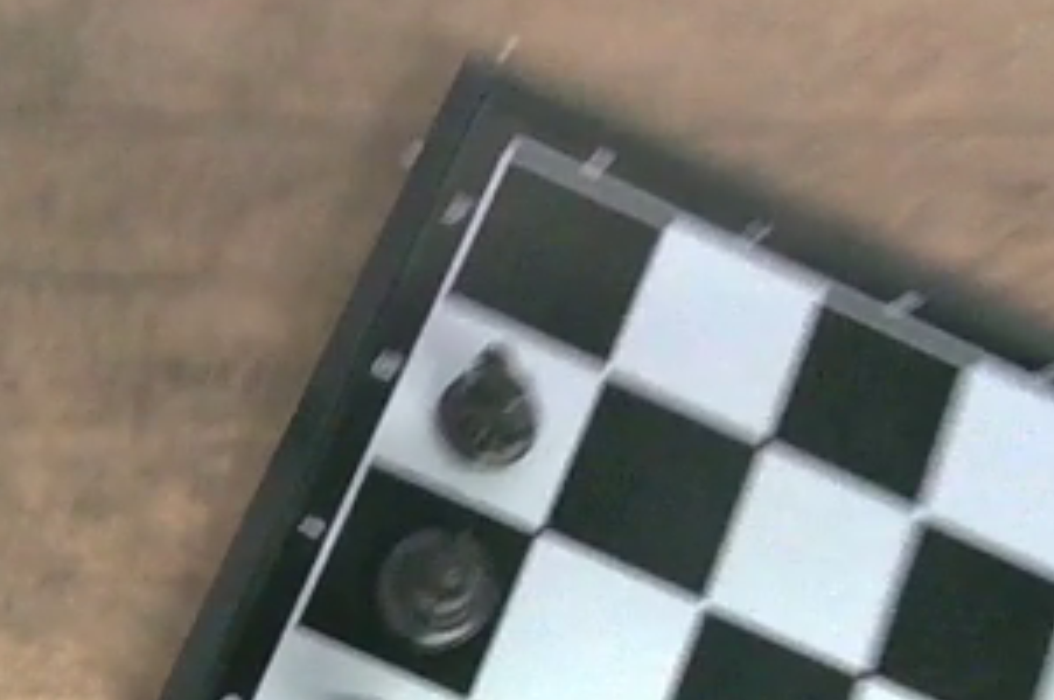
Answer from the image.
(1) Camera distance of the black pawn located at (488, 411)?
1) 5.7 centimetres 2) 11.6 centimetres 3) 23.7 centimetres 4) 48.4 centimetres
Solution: 3
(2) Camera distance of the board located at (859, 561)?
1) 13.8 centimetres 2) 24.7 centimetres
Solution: 2
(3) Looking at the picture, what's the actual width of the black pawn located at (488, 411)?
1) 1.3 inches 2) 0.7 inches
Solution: 2
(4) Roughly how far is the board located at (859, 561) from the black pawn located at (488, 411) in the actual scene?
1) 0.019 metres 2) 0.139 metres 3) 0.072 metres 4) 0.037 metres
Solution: 3
